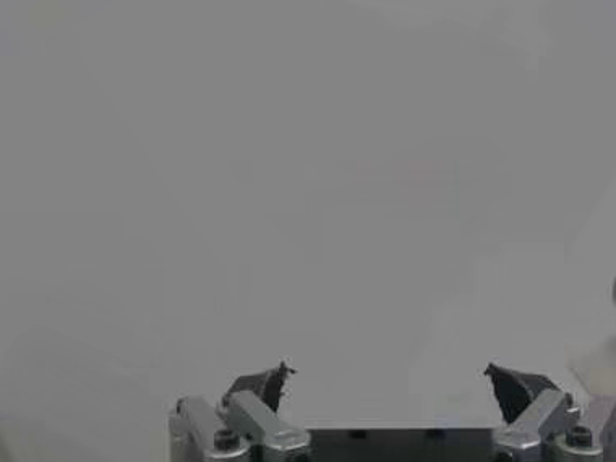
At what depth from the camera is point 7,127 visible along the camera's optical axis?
0.603 meters

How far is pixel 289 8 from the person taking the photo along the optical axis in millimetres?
567

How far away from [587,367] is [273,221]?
37.9cm

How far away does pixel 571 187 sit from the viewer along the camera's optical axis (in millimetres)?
569

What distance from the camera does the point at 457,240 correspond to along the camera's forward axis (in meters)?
0.588

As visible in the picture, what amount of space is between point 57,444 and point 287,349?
0.997 ft

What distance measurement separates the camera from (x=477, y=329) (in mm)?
600

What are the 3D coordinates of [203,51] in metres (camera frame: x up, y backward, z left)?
(0.188, -0.579, 0.108)

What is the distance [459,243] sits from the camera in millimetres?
588

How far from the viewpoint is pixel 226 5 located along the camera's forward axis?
57.1 centimetres

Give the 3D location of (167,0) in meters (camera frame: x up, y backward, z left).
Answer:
(0.237, -0.575, 0.143)

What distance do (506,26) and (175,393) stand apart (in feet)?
1.814

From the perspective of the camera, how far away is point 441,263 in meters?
0.593

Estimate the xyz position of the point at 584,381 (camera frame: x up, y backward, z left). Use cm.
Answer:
(-8.4, -28.1, -15.5)

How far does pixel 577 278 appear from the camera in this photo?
581 mm

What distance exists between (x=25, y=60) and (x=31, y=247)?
19.8 centimetres

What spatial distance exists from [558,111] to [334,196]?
260 millimetres

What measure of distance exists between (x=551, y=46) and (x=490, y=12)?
0.247 ft
